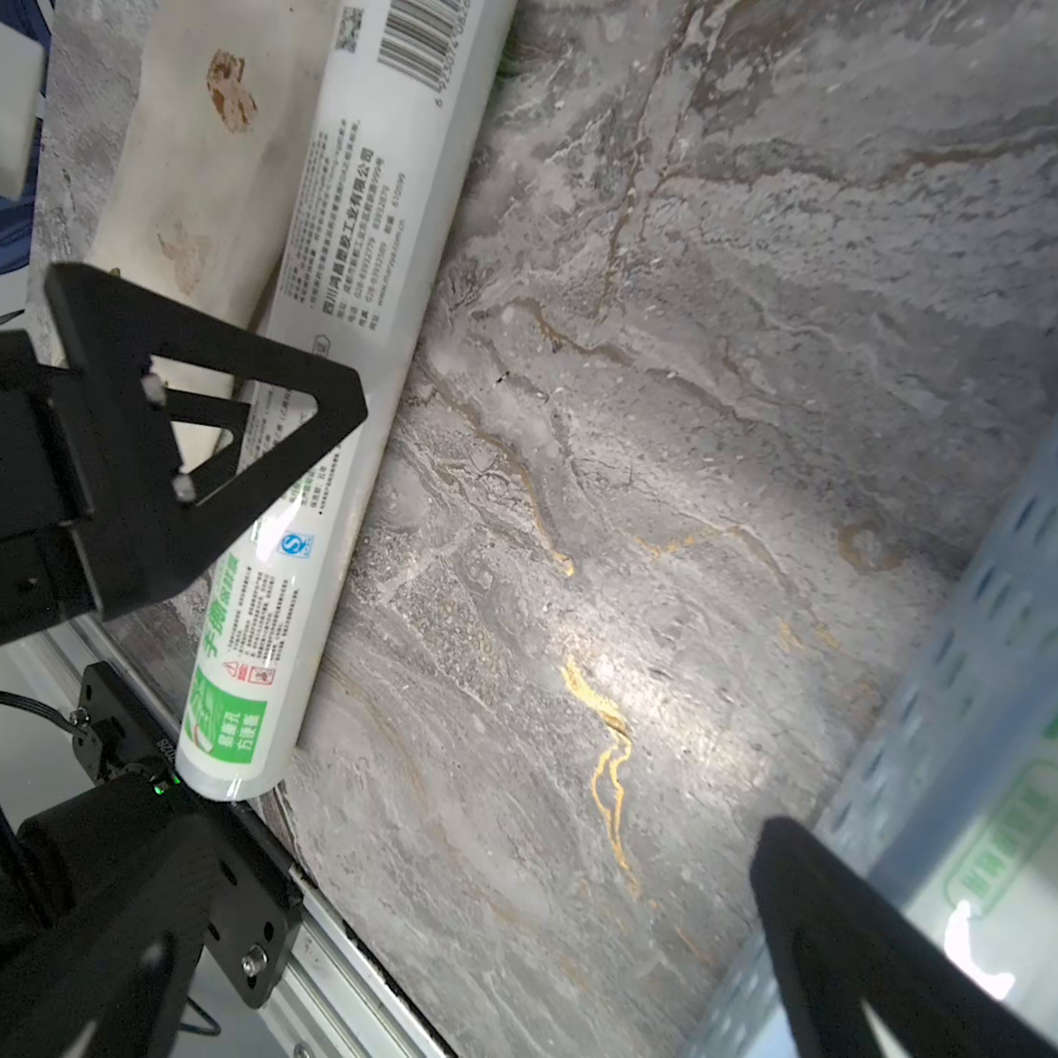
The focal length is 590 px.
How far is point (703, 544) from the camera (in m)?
0.170
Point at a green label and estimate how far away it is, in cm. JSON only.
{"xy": [227, 718], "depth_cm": 22.6}
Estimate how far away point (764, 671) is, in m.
0.165
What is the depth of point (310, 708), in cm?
26.7
